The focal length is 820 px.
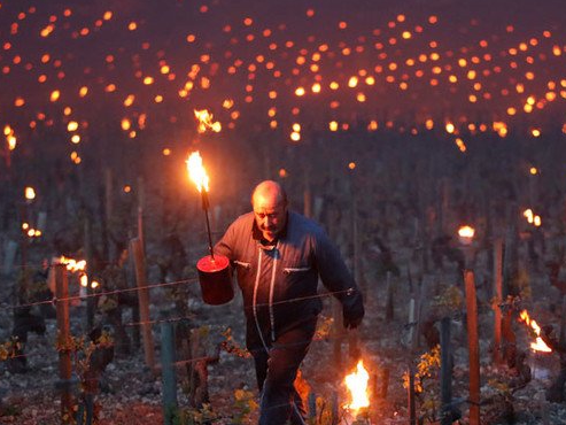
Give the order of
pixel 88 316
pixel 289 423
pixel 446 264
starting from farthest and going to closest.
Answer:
pixel 446 264
pixel 88 316
pixel 289 423

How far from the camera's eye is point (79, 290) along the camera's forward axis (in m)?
15.8

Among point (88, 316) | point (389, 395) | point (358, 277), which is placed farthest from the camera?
point (358, 277)

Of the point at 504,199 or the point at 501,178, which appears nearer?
the point at 504,199

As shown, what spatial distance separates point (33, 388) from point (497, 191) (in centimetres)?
2896

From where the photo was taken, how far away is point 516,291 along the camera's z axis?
47.0ft

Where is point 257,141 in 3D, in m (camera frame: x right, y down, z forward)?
(-1.62, -4.57, 53.79)

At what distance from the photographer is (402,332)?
1360 cm

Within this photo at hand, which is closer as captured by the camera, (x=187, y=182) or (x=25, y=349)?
(x=25, y=349)

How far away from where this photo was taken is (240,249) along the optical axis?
7.25 meters

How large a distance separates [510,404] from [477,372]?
69 cm

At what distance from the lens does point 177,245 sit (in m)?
18.5

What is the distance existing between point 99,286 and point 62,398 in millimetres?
5494

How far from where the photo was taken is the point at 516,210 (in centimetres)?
2462

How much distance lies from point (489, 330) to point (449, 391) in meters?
7.53

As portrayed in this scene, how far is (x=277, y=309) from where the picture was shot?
279 inches

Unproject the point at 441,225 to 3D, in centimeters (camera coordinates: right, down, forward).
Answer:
(452, 38, 2332)

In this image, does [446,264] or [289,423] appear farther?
[446,264]

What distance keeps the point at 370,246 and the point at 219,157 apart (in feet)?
94.8

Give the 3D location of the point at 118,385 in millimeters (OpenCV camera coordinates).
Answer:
(-2103, 2221, 10705)

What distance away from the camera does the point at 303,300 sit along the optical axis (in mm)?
7079

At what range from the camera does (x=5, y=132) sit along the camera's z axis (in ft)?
158

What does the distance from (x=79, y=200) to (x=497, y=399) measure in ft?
81.5
